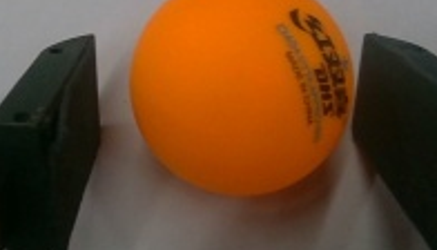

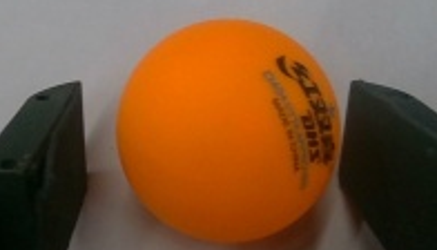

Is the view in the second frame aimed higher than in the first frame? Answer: yes
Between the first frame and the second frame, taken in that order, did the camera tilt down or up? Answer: up
